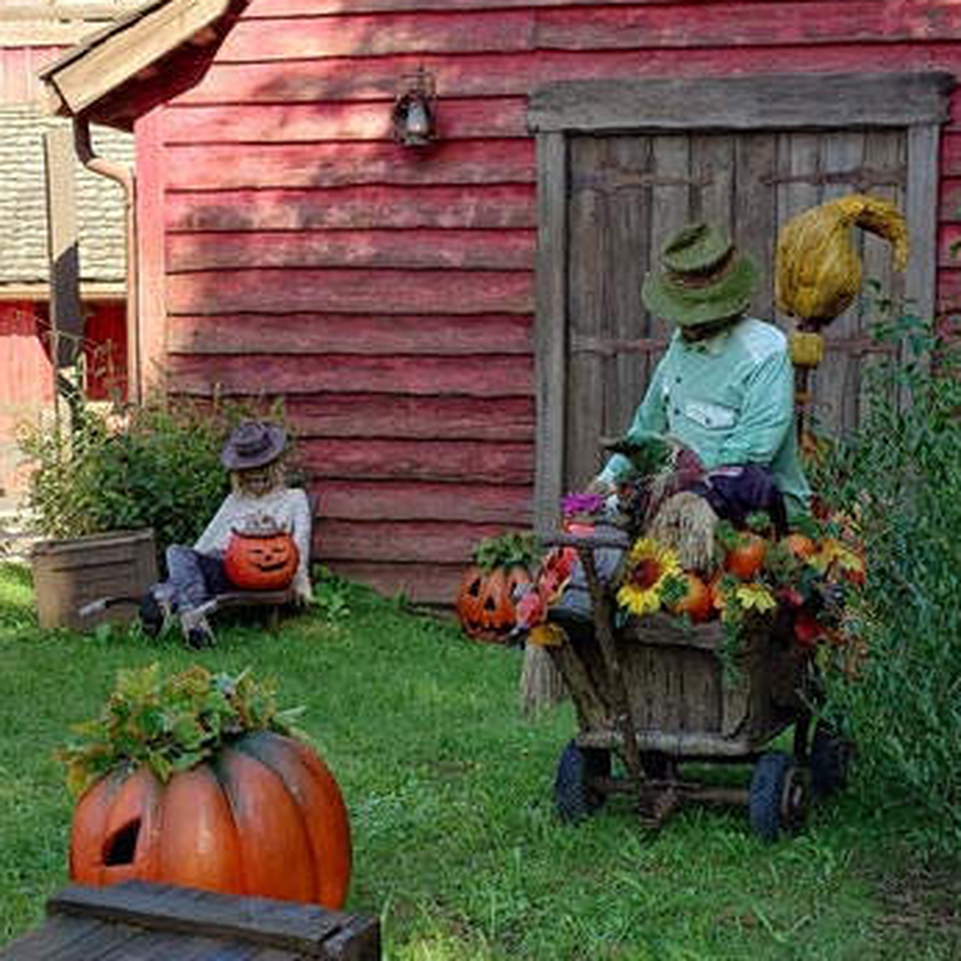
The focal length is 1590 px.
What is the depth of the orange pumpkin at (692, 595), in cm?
451.6
